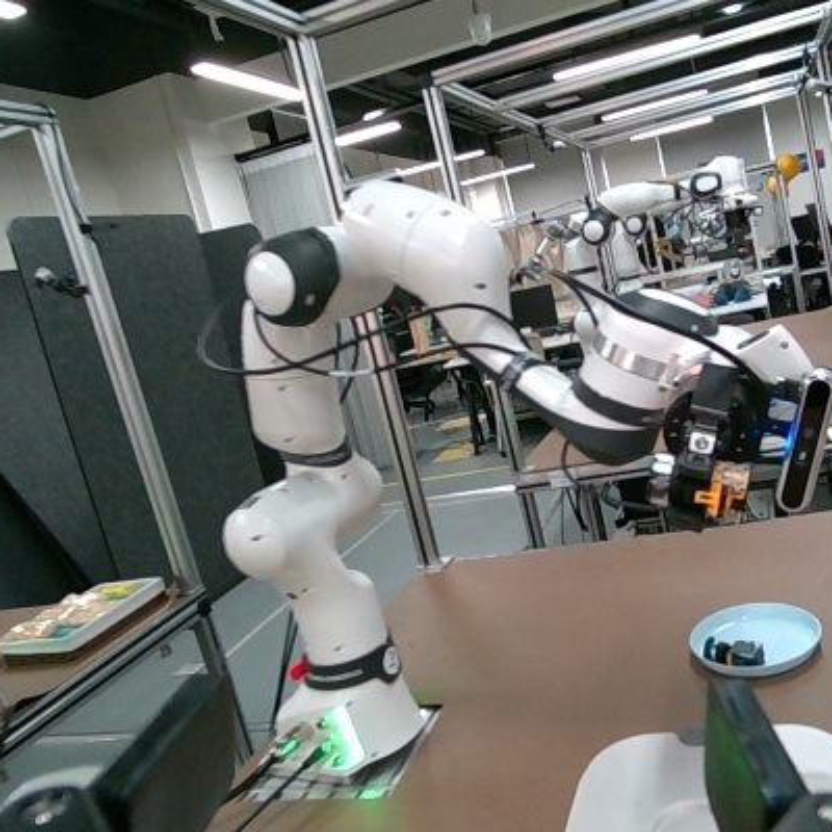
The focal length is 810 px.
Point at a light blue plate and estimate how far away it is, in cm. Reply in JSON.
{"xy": [787, 629], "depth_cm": 115.8}
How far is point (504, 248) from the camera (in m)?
0.86
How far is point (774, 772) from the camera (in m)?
0.12
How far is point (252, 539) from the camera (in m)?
0.98
